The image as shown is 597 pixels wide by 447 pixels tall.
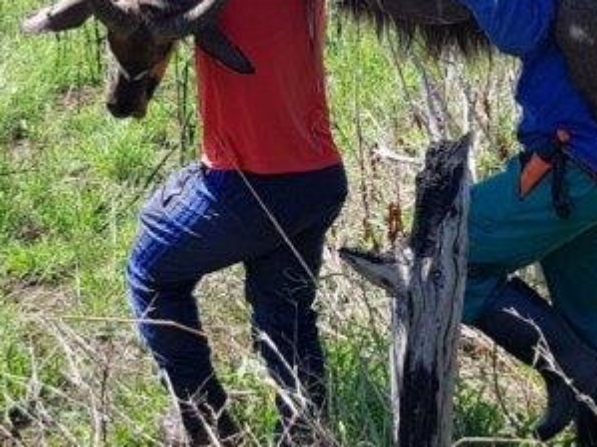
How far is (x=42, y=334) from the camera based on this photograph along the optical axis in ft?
13.2

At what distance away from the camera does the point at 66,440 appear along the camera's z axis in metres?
3.33

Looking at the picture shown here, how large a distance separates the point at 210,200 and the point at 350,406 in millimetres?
722

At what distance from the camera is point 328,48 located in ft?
20.0

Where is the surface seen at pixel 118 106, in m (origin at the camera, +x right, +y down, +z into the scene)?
(-0.43, -0.28, 3.36)

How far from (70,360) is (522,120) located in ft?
4.00

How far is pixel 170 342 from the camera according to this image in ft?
10.7

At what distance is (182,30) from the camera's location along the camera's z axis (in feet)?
9.78

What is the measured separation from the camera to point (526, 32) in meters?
2.88

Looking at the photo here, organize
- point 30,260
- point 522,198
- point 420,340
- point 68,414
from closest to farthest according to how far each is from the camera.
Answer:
1. point 420,340
2. point 522,198
3. point 68,414
4. point 30,260

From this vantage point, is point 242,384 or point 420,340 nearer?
point 420,340

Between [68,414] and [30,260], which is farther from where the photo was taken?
[30,260]

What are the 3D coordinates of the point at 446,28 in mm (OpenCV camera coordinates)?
(354, -466, 3273)

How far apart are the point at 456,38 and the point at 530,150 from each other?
1.52 feet

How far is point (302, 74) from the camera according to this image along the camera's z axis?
3087mm

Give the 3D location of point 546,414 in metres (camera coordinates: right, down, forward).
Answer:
(0.58, 0.45, 3.22)

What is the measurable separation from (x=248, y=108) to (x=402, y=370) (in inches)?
37.9

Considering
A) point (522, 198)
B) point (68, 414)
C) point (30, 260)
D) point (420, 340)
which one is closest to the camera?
point (420, 340)

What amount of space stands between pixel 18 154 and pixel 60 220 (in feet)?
2.76

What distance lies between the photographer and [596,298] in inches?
127

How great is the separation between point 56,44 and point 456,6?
149 inches

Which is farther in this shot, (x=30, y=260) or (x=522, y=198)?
(x=30, y=260)

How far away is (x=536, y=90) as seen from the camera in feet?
9.78
